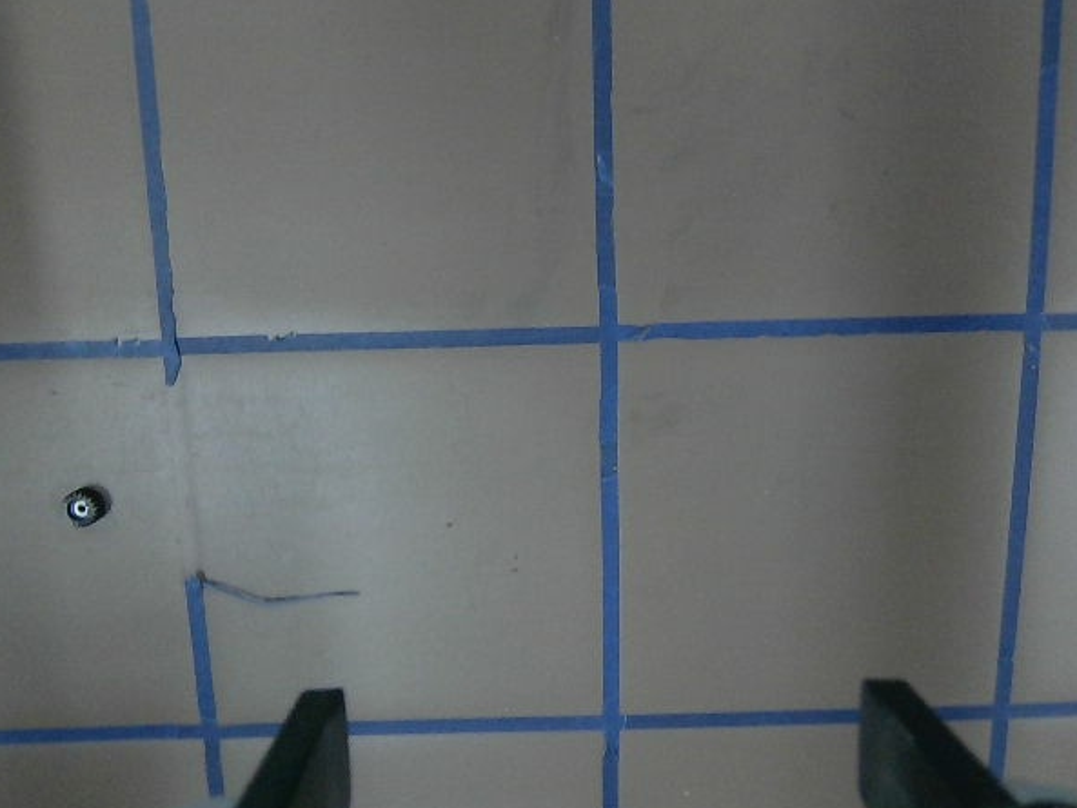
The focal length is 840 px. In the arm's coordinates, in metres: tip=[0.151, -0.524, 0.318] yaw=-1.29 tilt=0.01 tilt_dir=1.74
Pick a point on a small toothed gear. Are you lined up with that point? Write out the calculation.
Small toothed gear: at (86, 503)
Spot straight below the gripper: (561, 437)
Gap right in the picture ~ -0.274 m
Gap up in the picture ~ -0.030 m
Picture right, in the arm's axes = (cos(yaw), sin(yaw)) = (cos(-1.29), sin(-1.29)) = (0.277, -0.961)
Picture up, in the arm's axes = (-sin(yaw), cos(yaw)) = (0.961, 0.277)
Move = gap right * picture right + gap up * picture up = -0.274 * (0.277, -0.961) + (-0.030) * (0.961, 0.277) = (-0.105, 0.255) m
Target = tip + move = (0.151, -0.524) + (-0.105, 0.255) = (0.046, -0.269) m
Length of the move = sqrt((-0.105)**2 + 0.255**2) = 0.276 m
Lined up (within 0.02 m)? 0.276 >= 0.02, so no
